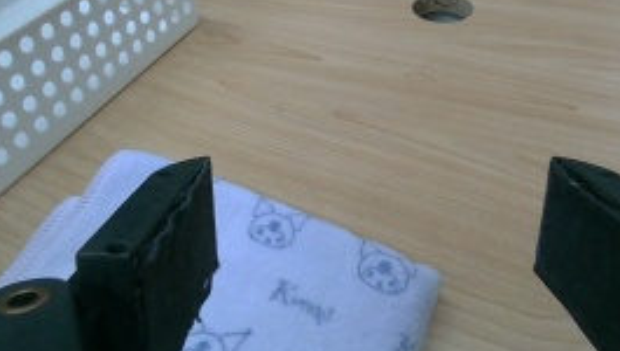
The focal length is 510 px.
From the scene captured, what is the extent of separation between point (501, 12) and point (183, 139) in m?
0.265

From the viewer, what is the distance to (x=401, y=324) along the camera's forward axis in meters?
0.197

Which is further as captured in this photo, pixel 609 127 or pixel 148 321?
pixel 609 127

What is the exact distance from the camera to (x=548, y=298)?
0.223 m

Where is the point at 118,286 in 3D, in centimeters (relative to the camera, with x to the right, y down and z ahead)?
(-2.5, 1.4, 6.7)

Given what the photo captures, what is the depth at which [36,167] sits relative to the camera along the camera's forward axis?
0.315m

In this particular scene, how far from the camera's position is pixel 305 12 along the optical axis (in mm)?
418

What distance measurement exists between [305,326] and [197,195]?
0.405 feet

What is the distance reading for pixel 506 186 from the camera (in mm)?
270

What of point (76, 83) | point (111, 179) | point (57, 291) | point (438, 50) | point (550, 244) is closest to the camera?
point (57, 291)

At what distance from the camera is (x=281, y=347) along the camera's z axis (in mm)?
194

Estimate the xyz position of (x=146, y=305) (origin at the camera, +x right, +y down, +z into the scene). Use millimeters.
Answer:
(-22, 17, 69)

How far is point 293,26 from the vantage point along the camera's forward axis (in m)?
0.403

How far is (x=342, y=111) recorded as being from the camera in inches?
12.83

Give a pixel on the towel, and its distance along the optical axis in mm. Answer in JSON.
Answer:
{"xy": [307, 307], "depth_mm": 203}

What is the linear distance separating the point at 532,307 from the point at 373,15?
0.269 meters

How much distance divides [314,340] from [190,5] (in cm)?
29.7

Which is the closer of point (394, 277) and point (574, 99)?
point (394, 277)
